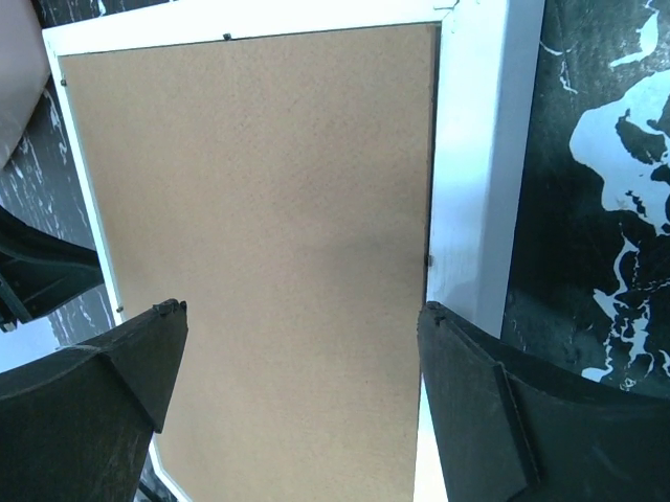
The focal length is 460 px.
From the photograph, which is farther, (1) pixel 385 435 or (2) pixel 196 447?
(2) pixel 196 447

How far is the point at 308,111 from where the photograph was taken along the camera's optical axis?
0.18 m

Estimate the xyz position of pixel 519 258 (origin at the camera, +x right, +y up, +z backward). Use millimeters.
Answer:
(63, -3, -157)

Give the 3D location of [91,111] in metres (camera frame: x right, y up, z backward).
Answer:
(-0.173, 0.099, -0.316)

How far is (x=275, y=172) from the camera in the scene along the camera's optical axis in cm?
20.2

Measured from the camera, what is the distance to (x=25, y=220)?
0.65 metres

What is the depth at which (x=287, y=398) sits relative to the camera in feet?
0.84

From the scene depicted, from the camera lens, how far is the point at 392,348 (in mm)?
188

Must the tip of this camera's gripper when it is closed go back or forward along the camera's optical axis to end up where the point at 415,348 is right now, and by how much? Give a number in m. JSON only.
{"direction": "forward", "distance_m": 0.030}

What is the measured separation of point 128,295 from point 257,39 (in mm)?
279

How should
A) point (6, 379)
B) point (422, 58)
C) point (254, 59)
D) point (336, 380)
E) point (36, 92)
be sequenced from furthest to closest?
point (36, 92) > point (336, 380) > point (254, 59) > point (422, 58) > point (6, 379)

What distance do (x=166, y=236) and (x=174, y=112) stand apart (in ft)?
0.29

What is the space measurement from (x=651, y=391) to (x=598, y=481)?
10.6 centimetres

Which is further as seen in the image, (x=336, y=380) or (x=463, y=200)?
(x=336, y=380)

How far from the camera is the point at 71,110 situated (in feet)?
1.11

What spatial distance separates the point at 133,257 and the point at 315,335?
202mm

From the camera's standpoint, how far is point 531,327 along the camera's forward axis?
162 millimetres

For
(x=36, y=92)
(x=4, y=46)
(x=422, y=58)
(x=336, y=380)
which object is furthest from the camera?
(x=36, y=92)

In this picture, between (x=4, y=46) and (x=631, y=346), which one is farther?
(x=4, y=46)

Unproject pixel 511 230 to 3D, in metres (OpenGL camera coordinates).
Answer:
(0.059, 0.007, -0.153)

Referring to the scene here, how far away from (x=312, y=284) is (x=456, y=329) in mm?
106

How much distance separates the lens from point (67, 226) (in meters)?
0.51

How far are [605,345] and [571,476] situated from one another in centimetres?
10.1

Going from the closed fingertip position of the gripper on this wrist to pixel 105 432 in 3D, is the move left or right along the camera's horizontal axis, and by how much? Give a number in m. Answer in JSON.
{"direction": "left", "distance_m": 0.035}

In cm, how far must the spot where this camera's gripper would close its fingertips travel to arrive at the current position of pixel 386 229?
4.6

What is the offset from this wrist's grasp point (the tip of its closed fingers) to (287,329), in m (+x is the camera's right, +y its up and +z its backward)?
(-0.013, -0.022, -0.086)

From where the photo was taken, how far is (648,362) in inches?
5.47
